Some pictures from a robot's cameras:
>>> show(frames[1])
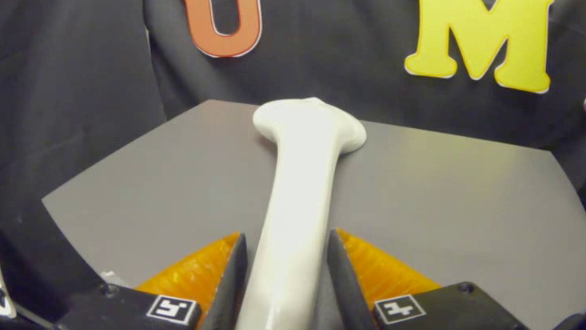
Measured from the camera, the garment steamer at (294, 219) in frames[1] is 0.140 metres away.
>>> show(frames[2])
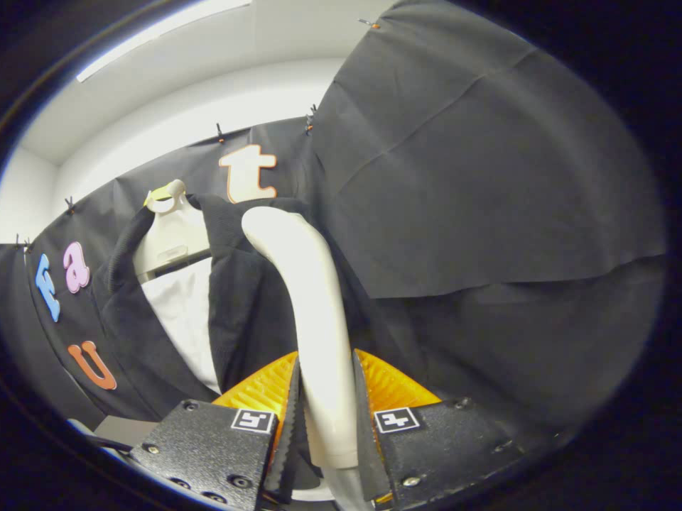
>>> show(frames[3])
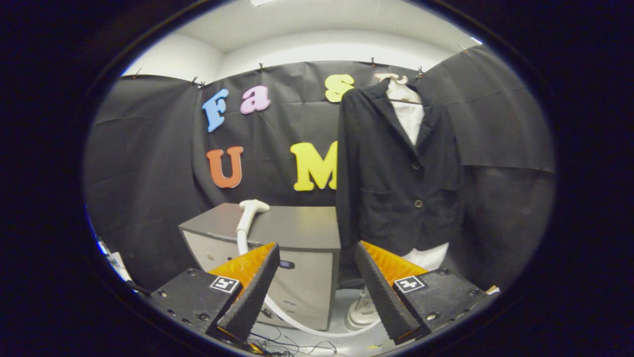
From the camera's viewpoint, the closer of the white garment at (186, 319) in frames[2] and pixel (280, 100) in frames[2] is the white garment at (186, 319) in frames[2].
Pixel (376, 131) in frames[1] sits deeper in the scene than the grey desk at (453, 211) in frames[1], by 0.107 metres.
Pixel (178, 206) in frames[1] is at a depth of 0.185 metres.
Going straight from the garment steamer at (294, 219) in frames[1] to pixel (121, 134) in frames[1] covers 0.768 metres.
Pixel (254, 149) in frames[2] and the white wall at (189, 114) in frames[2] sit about 0.424 metres from each other.
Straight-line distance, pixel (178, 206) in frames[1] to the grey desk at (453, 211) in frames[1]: 0.209 metres.
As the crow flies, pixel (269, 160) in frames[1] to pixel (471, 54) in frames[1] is 0.487 metres.
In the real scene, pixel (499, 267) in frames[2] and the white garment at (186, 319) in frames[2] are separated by 0.490 metres, point to point.
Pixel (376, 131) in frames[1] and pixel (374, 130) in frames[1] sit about 0.003 metres from each other.
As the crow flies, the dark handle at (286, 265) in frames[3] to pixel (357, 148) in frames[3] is 0.400 metres.
